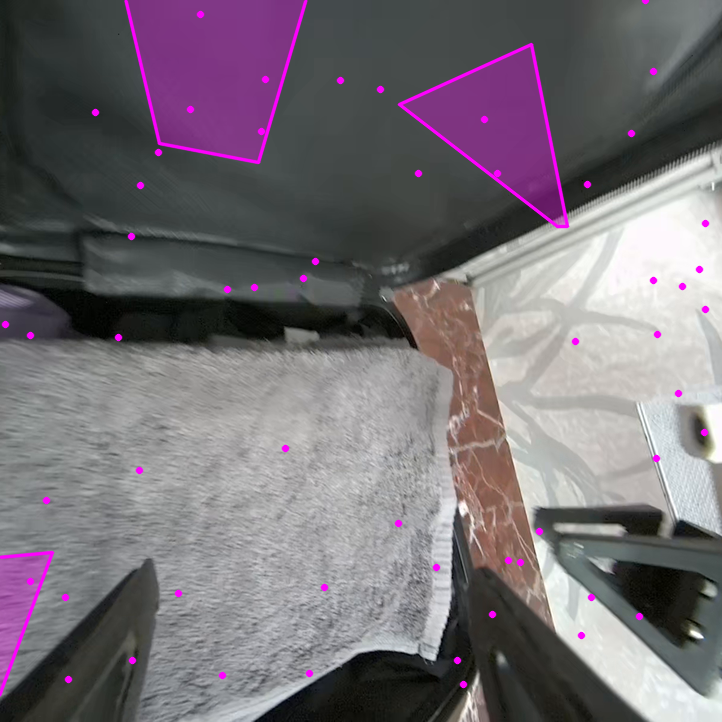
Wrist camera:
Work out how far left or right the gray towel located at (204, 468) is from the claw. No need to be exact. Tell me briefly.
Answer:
Approximately 59 mm to the left.
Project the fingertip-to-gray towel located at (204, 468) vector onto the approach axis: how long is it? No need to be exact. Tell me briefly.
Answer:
Still 120 mm.
